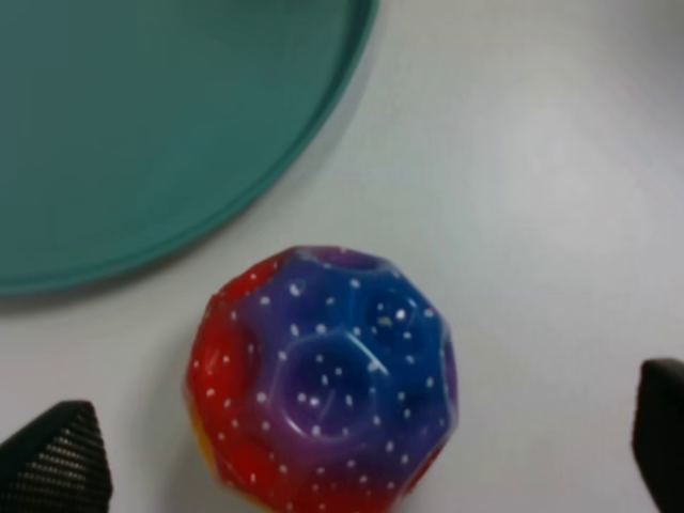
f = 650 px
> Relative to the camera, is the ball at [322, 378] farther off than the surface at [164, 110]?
No
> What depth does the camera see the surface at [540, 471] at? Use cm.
19.1 centimetres
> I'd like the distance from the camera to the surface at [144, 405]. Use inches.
7.4 inches
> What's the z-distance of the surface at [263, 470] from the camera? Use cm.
13.4 centimetres
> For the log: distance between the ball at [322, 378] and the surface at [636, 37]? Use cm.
16.1 centimetres
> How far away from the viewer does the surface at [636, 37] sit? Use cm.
21.4 centimetres
